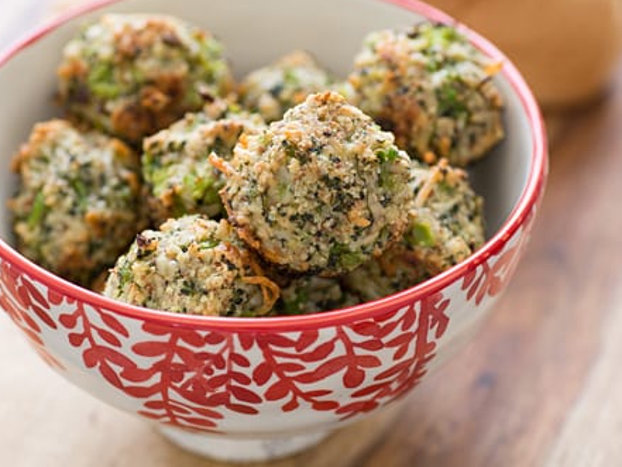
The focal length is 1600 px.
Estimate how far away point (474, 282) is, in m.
0.370
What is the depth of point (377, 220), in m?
0.361
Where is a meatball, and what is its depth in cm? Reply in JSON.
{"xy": [318, 188], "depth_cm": 35.8}
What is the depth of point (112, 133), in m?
0.426
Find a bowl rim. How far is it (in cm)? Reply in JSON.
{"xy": [250, 323], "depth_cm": 35.2}
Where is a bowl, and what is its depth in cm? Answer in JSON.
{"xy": [239, 356], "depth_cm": 35.8}
